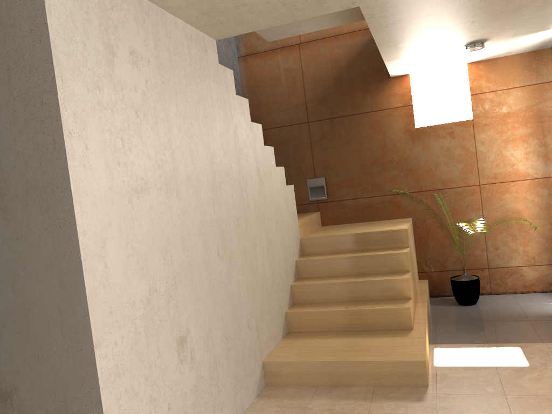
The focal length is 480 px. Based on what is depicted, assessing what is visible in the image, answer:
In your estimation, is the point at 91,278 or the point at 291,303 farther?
the point at 291,303

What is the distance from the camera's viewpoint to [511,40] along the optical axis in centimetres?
437

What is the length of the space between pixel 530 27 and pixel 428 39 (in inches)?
34.2

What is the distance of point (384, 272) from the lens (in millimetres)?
4331

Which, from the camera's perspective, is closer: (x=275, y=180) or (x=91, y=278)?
(x=91, y=278)

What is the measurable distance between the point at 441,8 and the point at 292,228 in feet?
7.49

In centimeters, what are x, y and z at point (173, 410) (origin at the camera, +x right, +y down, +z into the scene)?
(-50, 100, 235)

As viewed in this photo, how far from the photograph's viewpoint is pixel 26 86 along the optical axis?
6.15ft

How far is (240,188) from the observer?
11.3 ft

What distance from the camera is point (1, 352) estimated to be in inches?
79.7

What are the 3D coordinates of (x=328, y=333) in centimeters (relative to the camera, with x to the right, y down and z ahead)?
(44, 105, 397)

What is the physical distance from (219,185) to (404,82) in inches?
123

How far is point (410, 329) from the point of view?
3804 mm

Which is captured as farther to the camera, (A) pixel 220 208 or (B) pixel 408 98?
(B) pixel 408 98

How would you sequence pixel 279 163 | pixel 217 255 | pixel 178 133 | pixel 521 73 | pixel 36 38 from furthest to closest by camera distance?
pixel 279 163, pixel 521 73, pixel 217 255, pixel 178 133, pixel 36 38

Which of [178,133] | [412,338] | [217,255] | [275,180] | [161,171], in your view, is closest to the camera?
[161,171]

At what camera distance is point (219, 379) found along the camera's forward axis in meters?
2.84

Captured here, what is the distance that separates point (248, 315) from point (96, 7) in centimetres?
215

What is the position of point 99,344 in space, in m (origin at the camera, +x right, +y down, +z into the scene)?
(-0.70, 0.55, 1.91)

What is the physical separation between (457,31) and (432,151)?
1.68m

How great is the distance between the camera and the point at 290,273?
4.38 meters

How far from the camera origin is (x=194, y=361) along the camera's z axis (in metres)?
2.59

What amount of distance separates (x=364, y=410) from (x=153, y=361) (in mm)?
1432
